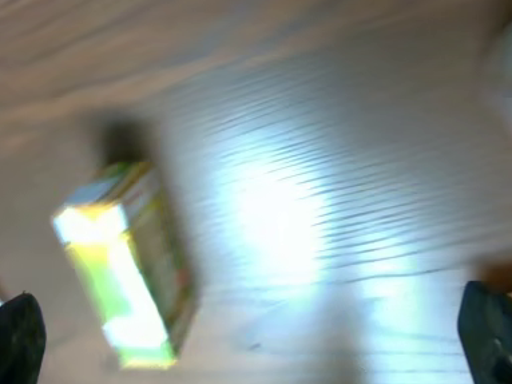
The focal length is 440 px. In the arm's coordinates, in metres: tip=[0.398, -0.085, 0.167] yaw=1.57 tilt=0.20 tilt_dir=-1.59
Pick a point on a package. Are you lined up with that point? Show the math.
Package: at (114, 218)
Where the gripper would land: (303, 102)
Offset right in the picture ≈ -0.100 m
Offset up in the picture ≈ -0.060 m
Picture right, in the arm's axes = (cos(yaw), sin(yaw)) = (cos(1.57), sin(1.57)) = (0.001, 1.000)
Picture up, in the arm's axes = (-sin(yaw), cos(yaw)) = (-1.000, 0.001)
Move = offset right × picture right + offset up × picture up = -0.100 × (0.001, 1.000) + (-0.060) × (-1.000, 0.001) = (0.060, -0.100) m
Target = tip + move = (0.398, -0.085) + (0.060, -0.100) = (0.458, -0.185) m
Distance to move = √(0.060² + (-0.100)²) = 0.117 m
Lined up (within 0.02 m)? 0.117 ≥ 0.02, so no
